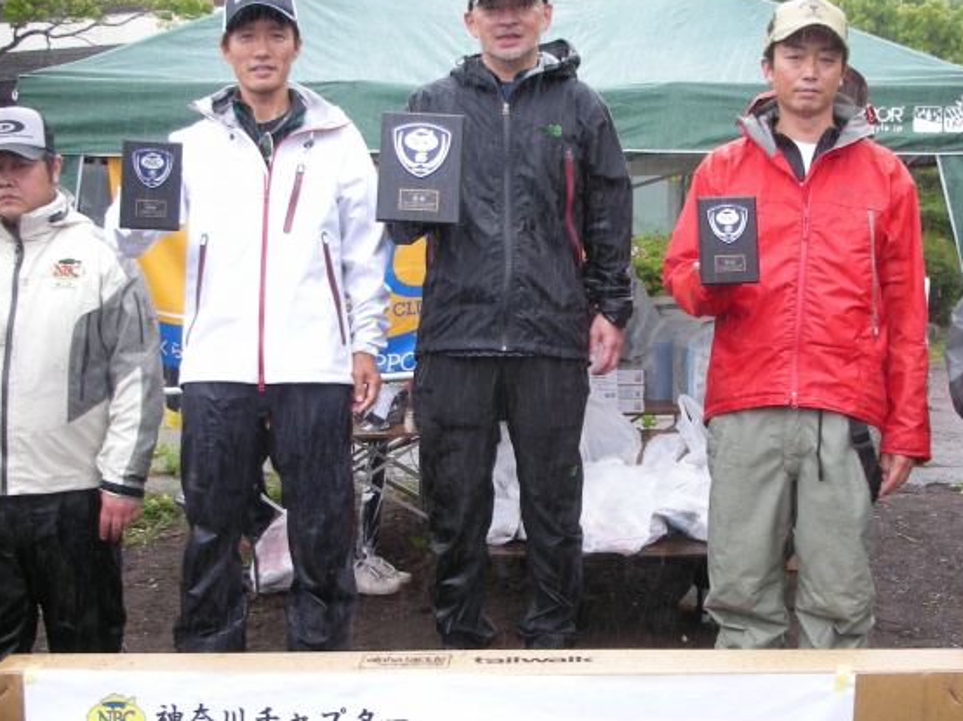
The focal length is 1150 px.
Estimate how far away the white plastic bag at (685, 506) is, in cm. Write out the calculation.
Edge pixels: (683, 460), (683, 534)
Real size ≈ 29.5 cm
Size in pixels = 534 - 460 = 74 px
Distance from the camera = focal length × real size / size in pixels = 1150 × 29.5 / 74 = 458.4 cm
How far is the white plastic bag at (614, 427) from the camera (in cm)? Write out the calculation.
Edge pixels: (591, 396), (591, 463)
Real size ≈ 28.5 cm
Size in pixels = 463 - 396 = 67 px
Distance from the camera = focal length × real size / size in pixels = 1150 × 28.5 / 67 = 489.2 cm
